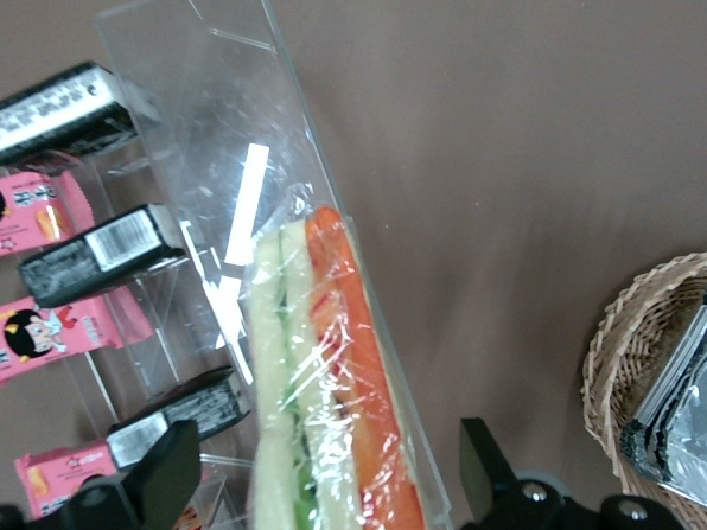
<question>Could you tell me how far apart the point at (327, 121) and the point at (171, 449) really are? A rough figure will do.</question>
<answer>approx 29 cm</answer>
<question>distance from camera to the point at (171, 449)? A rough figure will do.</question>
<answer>12 cm.</answer>
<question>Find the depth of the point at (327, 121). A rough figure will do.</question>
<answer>36 cm or so.</answer>
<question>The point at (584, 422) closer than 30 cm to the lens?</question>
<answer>No.</answer>
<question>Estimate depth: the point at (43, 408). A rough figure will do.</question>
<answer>Depth: 39 cm.</answer>
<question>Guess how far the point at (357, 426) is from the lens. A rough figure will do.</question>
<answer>It's about 15 cm away.</answer>
